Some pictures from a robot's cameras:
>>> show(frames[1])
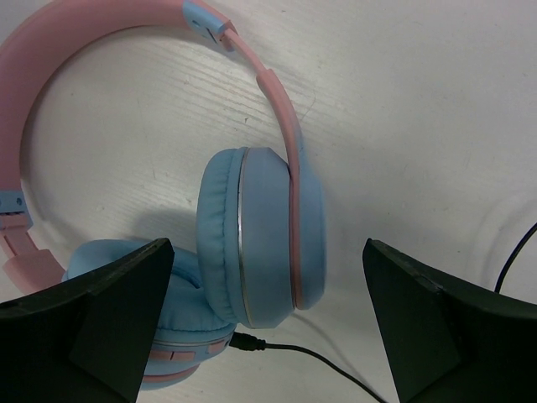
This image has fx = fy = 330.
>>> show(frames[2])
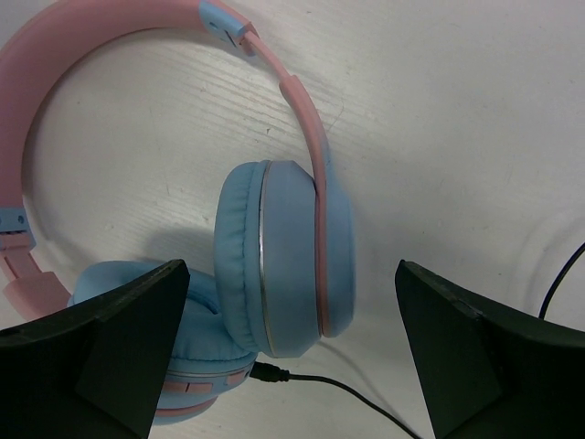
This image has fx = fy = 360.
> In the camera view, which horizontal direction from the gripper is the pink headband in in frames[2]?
left
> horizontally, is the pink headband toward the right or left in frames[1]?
left
